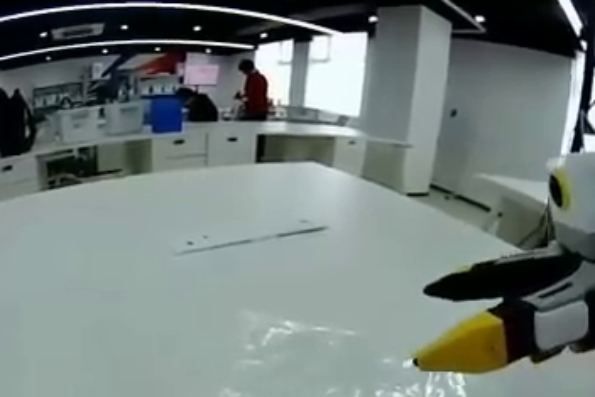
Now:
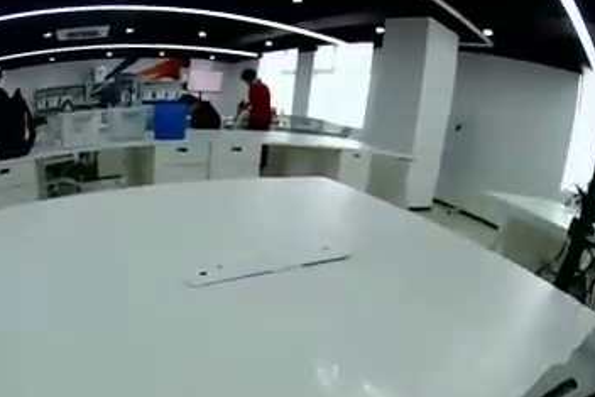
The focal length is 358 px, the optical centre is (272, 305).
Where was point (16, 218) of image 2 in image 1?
[15, 209]
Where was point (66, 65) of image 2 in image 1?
[63, 63]
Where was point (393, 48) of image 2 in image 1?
[386, 36]
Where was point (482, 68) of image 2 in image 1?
[476, 54]
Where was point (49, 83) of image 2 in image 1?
[47, 82]
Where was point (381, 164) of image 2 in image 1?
[376, 151]
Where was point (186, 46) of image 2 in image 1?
[182, 40]
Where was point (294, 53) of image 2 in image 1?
[290, 43]
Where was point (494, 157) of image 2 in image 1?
[490, 142]
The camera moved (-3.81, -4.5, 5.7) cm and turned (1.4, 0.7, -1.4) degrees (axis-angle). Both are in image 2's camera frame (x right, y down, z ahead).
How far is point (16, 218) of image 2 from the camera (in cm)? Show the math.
Match in image 1: (15, 209)
Lens distortion: too large to triangulate
Depth by eye ≈ 66.0 cm
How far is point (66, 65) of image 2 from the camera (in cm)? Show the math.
Match in image 1: (63, 63)
Lens distortion: too large to triangulate
Depth by eye ≈ 472.6 cm
